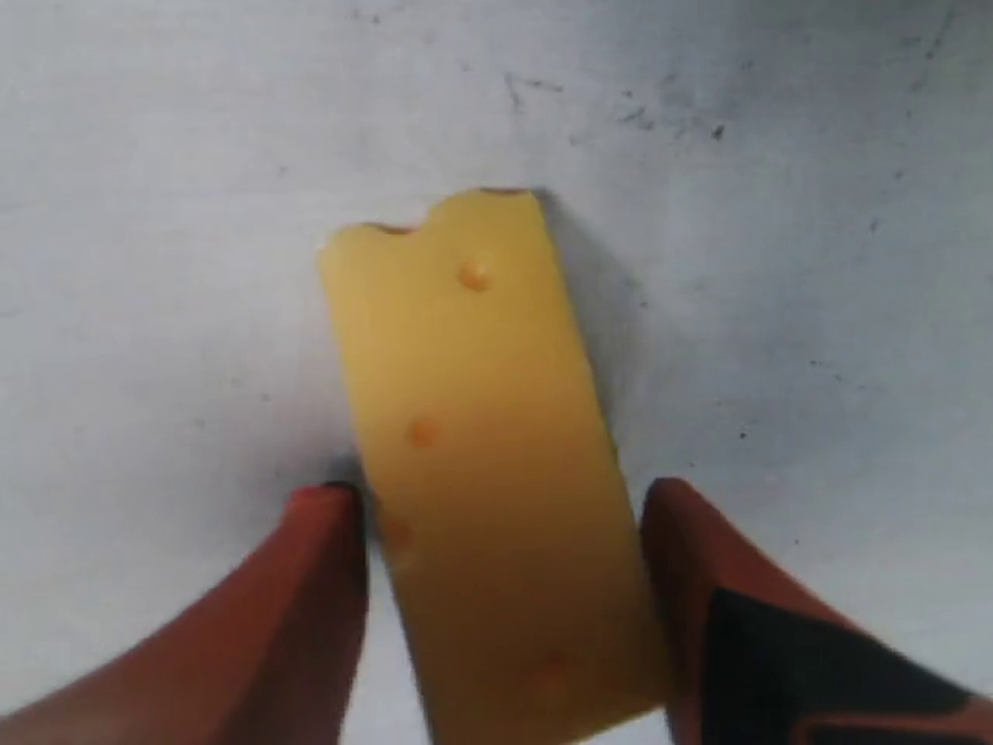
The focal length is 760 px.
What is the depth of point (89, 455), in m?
0.109
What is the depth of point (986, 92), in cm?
11.7
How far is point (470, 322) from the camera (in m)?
0.098
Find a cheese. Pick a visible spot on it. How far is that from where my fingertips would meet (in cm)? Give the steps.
Where the fingertips would meet: pixel (505, 542), depth ~ 12.0 cm
Cheese: pixel (525, 601), depth ~ 9.5 cm
Forward = object depth - fingertip depth = 9.5 - 12.0 = -2.5 cm
Right of the fingertips ~ 0.2 cm
Down from the fingertips ~ 0.1 cm
Straight-line distance = sqrt(forward**2 + right**2 + down**2) = sqrt((-2.5)**2 + 0.2**2 + 0.1**2) = 2.5 cm
